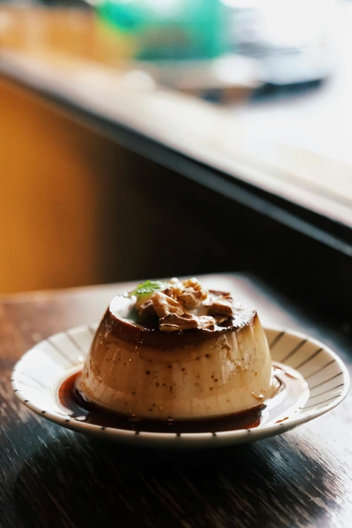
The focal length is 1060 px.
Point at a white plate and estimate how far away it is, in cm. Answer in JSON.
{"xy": [73, 355], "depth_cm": 53.7}
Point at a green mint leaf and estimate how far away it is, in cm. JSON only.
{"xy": [148, 287], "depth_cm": 49.9}
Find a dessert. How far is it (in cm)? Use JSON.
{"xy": [177, 355], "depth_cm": 46.4}
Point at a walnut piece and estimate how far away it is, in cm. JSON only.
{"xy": [185, 322], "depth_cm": 46.5}
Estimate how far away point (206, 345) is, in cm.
46.5
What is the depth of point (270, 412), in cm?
47.4
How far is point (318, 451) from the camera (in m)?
0.48
